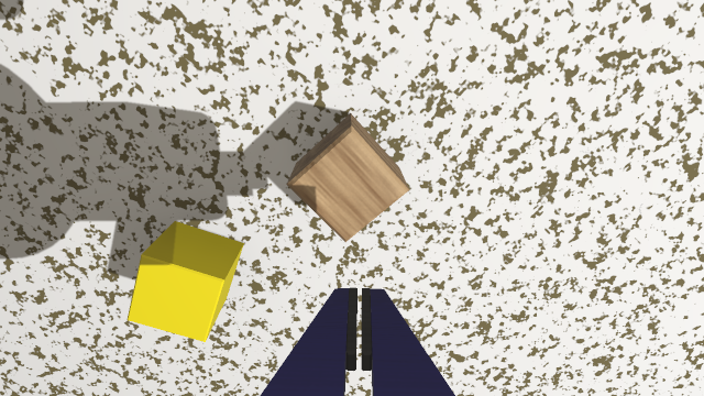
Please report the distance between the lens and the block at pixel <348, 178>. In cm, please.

I'd estimate 12.0cm.

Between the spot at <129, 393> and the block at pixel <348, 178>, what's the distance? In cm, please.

It comes to 15.7cm.

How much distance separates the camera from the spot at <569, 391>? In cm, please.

It's 18.7cm away.

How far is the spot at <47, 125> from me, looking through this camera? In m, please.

The spot at <47, 125> sits about 0.140m away.

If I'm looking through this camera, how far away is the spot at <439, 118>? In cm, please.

14.1cm or so.

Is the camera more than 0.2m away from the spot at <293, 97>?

no

